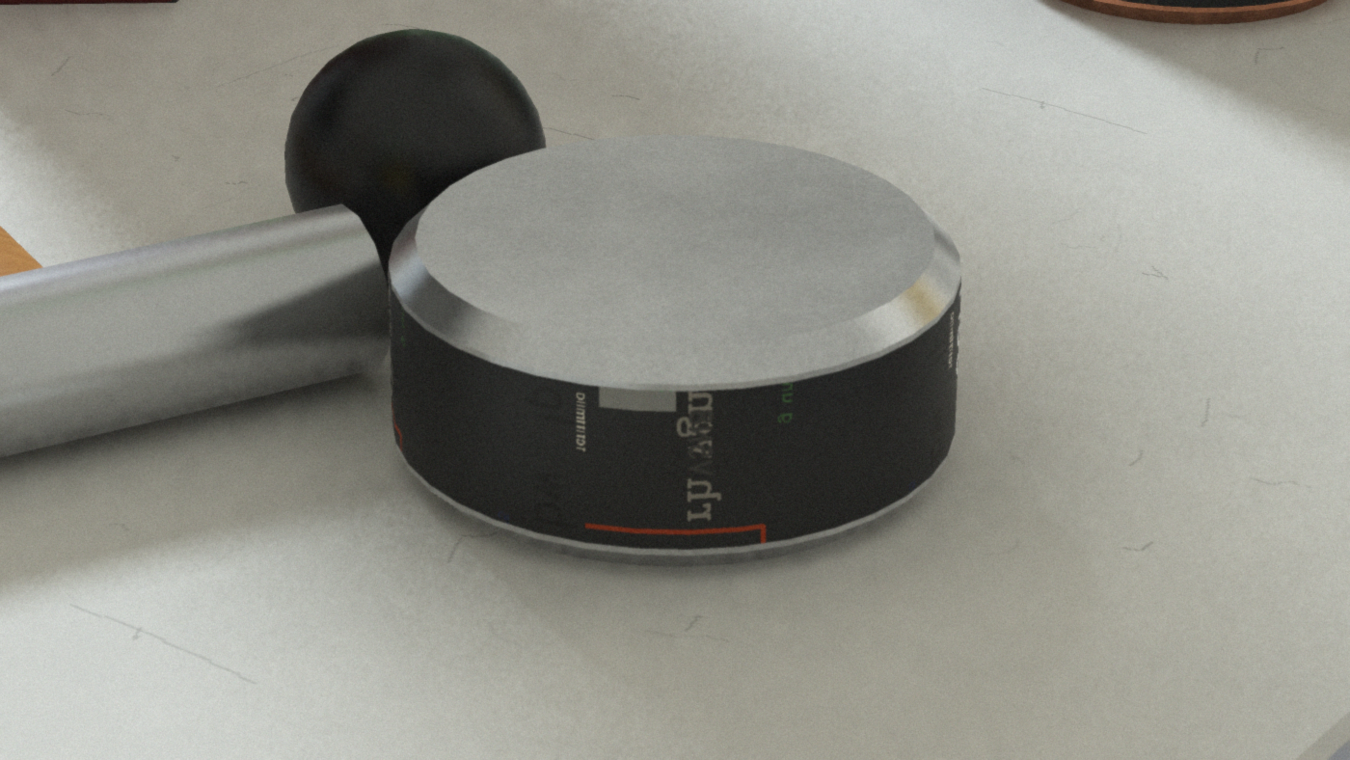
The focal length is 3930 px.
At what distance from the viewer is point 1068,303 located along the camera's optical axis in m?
0.65

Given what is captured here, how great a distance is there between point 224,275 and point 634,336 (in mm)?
77

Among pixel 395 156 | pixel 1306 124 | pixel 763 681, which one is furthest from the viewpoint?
pixel 1306 124

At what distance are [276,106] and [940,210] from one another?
127 mm

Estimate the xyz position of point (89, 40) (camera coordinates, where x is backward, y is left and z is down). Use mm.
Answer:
(-748, 111, -64)

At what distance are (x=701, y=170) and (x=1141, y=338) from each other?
0.08 metres

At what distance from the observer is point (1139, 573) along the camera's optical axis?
22.17 inches

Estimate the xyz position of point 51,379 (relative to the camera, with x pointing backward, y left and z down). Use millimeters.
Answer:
(-581, 92, 0)

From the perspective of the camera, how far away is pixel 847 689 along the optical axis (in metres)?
0.53

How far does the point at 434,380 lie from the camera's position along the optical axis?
566 mm

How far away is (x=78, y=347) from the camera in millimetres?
582

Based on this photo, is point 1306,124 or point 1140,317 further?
point 1306,124

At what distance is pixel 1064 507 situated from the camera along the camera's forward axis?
0.58m

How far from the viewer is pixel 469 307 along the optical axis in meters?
0.56

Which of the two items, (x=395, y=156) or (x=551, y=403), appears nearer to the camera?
(x=551, y=403)

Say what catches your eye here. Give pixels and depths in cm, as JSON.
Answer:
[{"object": "ball", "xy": [403, 127], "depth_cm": 62.1}]

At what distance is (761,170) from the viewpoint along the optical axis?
1.985 ft

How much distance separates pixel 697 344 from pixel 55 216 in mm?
168
